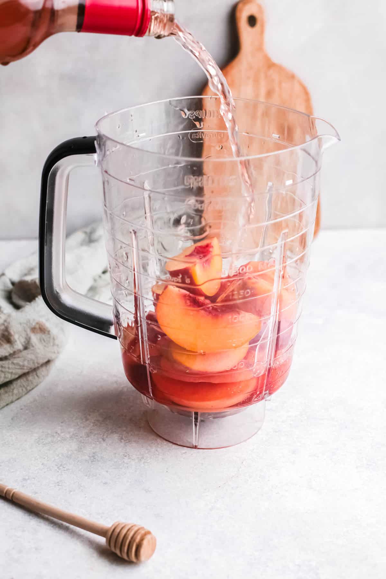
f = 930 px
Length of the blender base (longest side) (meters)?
0.079 m

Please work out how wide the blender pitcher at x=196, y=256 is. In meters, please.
0.174 m

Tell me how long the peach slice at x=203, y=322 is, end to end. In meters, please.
0.063 m

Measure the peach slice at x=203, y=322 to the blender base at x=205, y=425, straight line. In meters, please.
0.107 m

